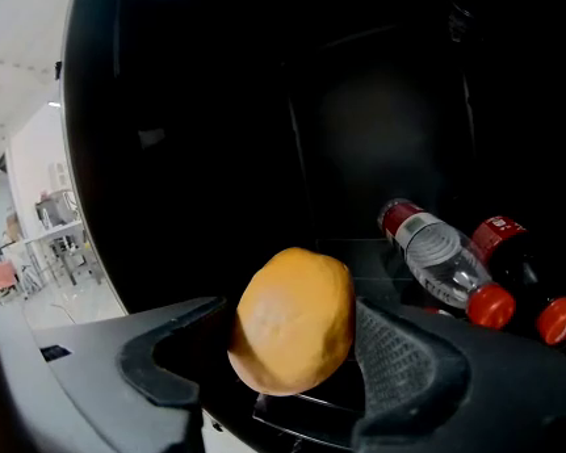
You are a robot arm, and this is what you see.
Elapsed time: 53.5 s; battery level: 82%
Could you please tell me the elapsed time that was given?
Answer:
The elapsed time given was 53.5 s.
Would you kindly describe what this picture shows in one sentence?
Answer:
A gripper holds a round, orange-yellow object in front of a dark interior, with red-capped bottles to the right and a bright room visible at the left.
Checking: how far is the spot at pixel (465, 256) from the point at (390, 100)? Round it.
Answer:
It's about 24 cm.
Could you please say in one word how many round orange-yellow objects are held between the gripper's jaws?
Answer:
One
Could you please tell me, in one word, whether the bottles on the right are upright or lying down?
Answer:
Lying
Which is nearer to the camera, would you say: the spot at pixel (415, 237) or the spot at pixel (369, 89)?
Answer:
Closer: the spot at pixel (415, 237)
